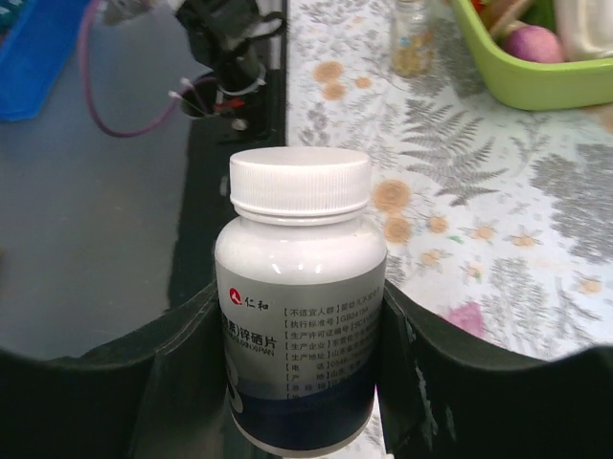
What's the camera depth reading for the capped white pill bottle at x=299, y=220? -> 3.6 inches
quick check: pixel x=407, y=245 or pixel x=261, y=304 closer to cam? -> pixel x=261, y=304
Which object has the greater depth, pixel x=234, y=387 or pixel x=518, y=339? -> pixel x=518, y=339
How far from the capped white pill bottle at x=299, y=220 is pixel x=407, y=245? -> 11.7 inches
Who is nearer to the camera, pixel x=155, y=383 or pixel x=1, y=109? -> pixel x=155, y=383
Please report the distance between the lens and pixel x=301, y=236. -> 3.7 inches
